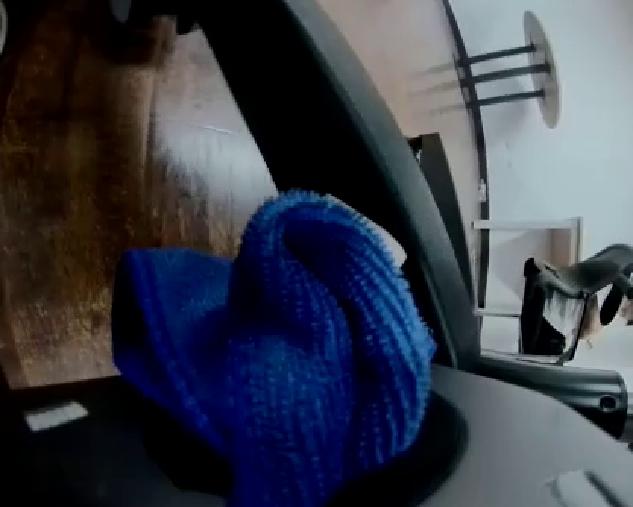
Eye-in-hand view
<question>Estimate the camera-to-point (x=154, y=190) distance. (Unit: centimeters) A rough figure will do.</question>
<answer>About 13 centimeters</answer>
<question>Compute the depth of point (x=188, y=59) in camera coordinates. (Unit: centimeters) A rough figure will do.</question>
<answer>About 13 centimeters</answer>
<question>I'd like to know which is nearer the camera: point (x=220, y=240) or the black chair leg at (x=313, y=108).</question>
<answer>The black chair leg at (x=313, y=108)</answer>
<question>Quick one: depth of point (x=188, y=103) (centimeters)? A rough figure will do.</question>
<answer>About 14 centimeters</answer>
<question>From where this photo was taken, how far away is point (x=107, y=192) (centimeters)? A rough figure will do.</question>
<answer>About 11 centimeters</answer>
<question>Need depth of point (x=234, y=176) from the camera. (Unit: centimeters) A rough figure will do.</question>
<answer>About 18 centimeters</answer>
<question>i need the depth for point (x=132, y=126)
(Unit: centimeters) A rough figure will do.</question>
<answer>About 11 centimeters</answer>
